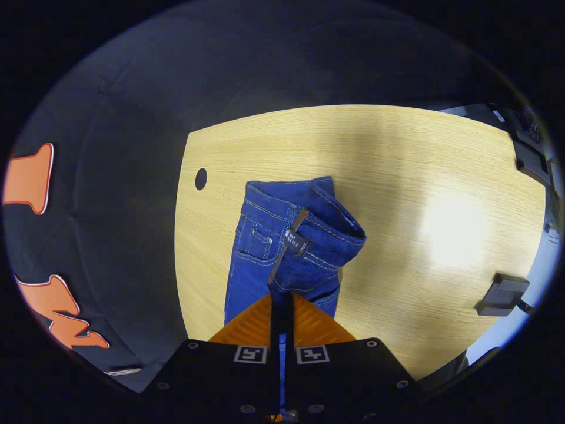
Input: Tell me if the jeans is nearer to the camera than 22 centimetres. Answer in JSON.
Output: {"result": true}
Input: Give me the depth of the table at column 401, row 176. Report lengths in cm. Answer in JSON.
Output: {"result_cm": 17.9}
